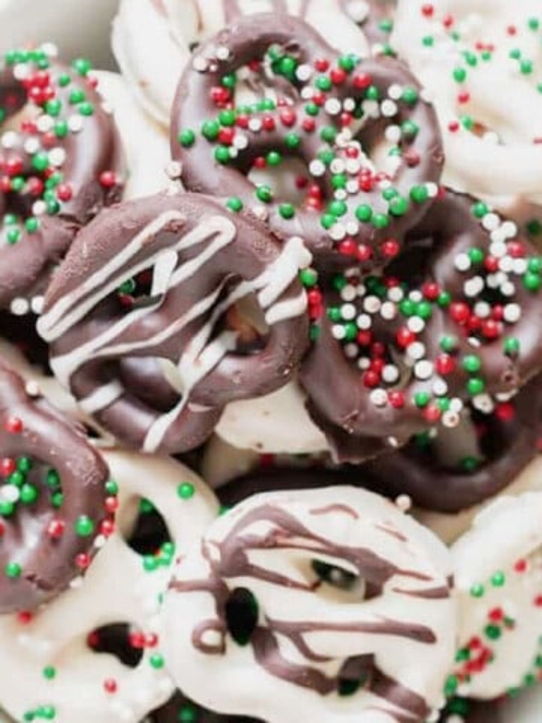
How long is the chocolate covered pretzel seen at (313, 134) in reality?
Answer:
Approximately 5.1 cm.
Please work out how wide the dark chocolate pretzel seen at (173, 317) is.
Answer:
Approximately 4.9 cm.
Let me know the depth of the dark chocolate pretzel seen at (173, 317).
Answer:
Approximately 38.1 cm.
